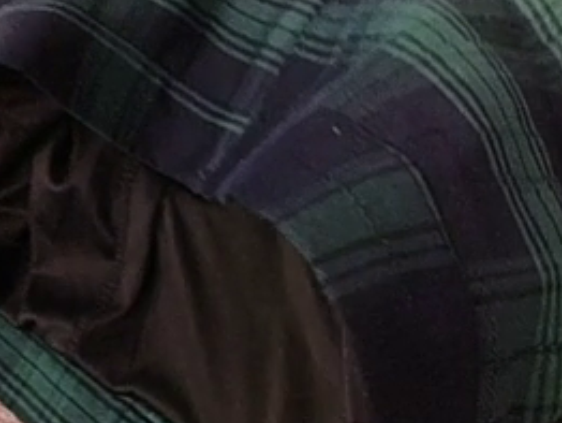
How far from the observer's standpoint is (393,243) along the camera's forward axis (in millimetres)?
168

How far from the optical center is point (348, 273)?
0.524 ft

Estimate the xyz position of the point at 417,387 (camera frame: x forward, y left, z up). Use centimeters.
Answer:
(15.8, -3.1, -3.9)

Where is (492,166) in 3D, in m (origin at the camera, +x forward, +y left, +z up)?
(0.197, -0.058, 0.013)

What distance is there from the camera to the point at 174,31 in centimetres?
31.3

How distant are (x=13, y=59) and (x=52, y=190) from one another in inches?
2.83

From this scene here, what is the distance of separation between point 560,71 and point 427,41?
6.1 centimetres

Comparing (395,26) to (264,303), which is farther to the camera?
(264,303)

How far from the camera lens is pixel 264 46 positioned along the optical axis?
1.020 ft

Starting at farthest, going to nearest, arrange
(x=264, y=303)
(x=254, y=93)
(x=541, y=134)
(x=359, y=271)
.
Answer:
(x=254, y=93), (x=264, y=303), (x=541, y=134), (x=359, y=271)

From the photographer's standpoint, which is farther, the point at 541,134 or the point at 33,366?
the point at 33,366

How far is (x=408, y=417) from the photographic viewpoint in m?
0.156

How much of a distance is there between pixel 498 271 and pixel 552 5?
0.131 meters

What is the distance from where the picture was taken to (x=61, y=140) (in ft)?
1.074

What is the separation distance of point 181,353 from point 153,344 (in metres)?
0.016

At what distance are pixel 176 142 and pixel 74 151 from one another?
0.050 meters

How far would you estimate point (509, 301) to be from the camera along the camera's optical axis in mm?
180

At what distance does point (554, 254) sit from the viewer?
19.8 cm

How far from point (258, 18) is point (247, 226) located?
0.306 ft

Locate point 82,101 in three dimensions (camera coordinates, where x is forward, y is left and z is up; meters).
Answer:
(0.295, 0.081, 0.046)

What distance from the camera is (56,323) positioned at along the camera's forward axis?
1.048 feet

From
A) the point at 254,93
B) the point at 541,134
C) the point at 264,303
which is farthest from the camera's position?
the point at 254,93

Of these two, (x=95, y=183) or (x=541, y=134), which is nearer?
(x=541, y=134)
